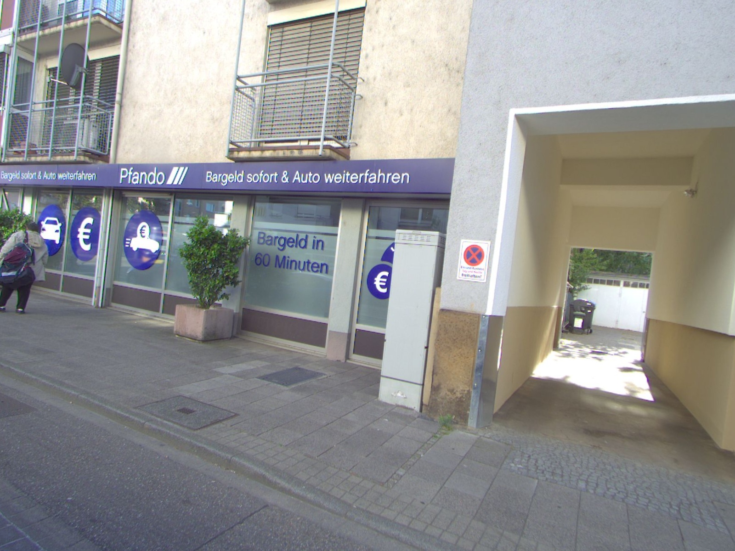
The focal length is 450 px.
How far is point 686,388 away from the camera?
7.33 meters

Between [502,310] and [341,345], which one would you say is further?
[341,345]

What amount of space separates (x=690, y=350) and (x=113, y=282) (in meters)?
10.9

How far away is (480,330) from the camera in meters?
4.58

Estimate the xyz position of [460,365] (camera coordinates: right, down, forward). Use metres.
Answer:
(0.94, 0.88, 4.61)

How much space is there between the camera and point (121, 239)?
31.6ft

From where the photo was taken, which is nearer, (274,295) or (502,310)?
(502,310)

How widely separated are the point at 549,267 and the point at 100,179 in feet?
29.9

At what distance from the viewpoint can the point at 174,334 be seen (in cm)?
744

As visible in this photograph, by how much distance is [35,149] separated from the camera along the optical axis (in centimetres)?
1009

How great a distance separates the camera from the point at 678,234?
9.34 meters

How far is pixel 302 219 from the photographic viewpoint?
32.5 feet

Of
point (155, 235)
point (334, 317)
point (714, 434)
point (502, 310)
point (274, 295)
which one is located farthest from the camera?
point (155, 235)

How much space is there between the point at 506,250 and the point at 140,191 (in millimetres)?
7483

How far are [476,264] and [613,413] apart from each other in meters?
3.19

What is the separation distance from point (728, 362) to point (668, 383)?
13.7 ft

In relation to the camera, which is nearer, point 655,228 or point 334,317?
point 334,317

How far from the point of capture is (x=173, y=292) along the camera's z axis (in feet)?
28.5

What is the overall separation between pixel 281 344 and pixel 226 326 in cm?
96

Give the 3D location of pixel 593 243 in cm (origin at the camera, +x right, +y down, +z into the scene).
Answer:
(659, -89, 1349)

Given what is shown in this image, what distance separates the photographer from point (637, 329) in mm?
25913

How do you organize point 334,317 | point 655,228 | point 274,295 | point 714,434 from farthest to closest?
point 655,228 > point 274,295 > point 334,317 > point 714,434

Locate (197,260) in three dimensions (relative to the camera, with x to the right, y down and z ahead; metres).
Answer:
(-2.65, -0.23, 6.99)
